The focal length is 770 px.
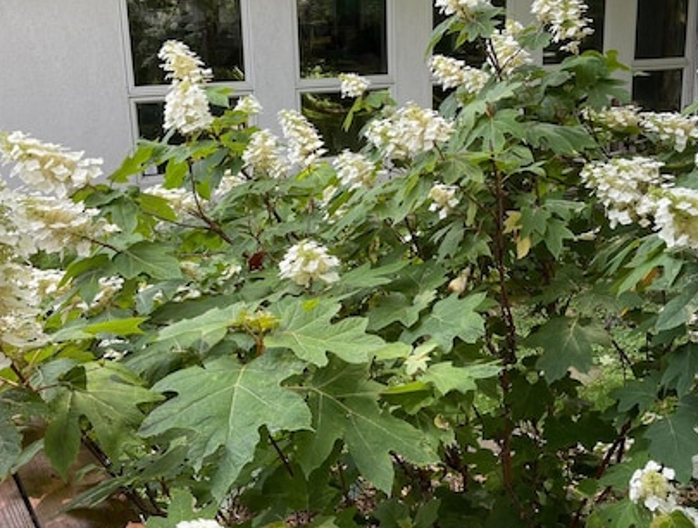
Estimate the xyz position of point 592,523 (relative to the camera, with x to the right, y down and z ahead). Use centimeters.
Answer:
(54, 57, 169)

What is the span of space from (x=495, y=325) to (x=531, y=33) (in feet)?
2.85

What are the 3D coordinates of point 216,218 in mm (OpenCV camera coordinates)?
(-376, -132, 2241)

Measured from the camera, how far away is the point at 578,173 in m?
2.14

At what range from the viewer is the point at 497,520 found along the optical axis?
211 centimetres

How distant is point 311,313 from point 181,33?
5.79m

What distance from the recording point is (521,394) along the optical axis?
6.81 feet

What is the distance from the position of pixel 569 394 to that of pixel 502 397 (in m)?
0.22

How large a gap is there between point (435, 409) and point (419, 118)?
74 centimetres

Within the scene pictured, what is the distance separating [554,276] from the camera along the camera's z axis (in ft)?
6.65

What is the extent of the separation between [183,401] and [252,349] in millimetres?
211

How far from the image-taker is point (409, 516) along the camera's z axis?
2124 mm

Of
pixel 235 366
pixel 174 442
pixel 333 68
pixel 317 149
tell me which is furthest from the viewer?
pixel 333 68

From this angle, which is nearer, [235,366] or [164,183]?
[235,366]

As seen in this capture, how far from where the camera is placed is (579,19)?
86.4 inches

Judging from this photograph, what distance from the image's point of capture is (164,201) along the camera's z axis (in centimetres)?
196

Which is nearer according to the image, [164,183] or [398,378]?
[398,378]

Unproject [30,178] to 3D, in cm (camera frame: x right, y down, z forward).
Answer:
(-66, -18, 166)

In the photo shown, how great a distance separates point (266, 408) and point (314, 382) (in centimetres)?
17

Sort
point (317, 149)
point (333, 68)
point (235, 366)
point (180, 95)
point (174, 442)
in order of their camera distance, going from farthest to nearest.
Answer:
point (333, 68) → point (317, 149) → point (180, 95) → point (174, 442) → point (235, 366)

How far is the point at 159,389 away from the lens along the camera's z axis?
1260 mm

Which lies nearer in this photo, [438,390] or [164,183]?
[438,390]

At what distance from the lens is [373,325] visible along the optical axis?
5.46 feet
